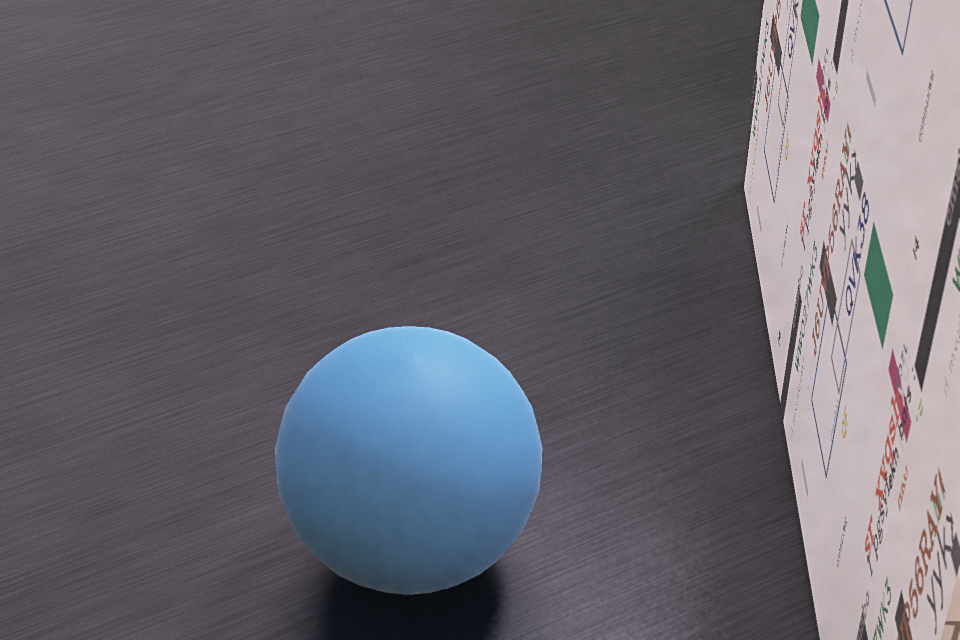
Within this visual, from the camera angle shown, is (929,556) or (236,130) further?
(236,130)

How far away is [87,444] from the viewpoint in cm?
49.0

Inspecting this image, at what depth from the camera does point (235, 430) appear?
1.624 ft

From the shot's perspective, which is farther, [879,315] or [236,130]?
[236,130]

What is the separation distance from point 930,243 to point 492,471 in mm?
126

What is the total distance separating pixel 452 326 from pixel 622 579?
114 mm

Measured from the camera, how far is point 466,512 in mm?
409

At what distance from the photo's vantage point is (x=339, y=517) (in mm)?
410

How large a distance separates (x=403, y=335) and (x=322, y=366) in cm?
2.1

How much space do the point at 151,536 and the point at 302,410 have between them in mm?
71

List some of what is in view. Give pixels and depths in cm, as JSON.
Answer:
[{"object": "ball", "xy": [408, 460], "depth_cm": 40.4}]

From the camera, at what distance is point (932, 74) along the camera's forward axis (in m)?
0.332

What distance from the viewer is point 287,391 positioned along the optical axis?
0.508 metres

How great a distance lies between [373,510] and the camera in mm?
406

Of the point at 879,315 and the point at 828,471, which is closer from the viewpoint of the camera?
the point at 879,315

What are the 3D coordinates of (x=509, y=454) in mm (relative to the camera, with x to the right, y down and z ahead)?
(7, 32, 415)

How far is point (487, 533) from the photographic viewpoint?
0.416 m

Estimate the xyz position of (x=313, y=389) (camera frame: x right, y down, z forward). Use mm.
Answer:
(-40, 17, 420)
